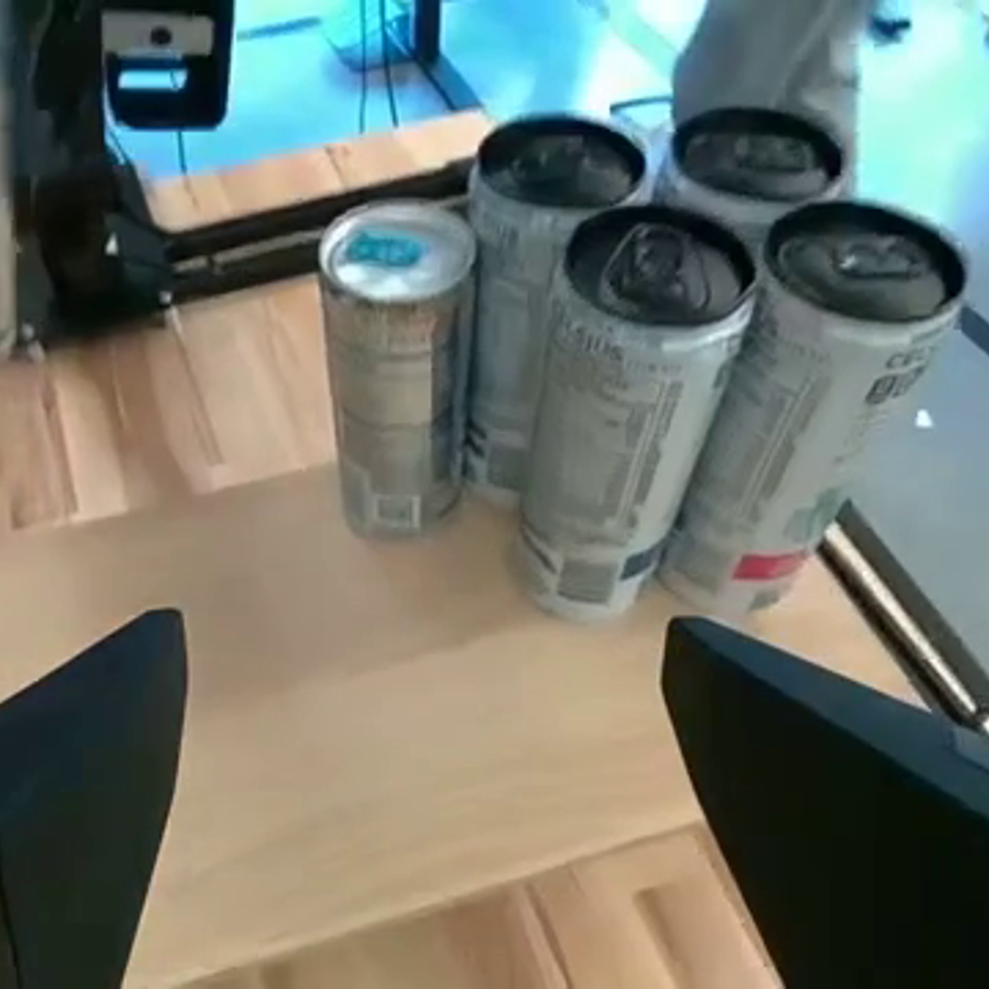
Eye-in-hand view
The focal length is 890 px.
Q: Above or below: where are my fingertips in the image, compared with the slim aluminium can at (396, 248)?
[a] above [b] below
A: b
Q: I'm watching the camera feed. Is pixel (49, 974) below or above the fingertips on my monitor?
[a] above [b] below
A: b
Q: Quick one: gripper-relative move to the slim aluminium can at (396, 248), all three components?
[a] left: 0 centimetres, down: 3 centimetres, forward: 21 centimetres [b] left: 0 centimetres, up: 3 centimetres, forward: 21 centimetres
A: b
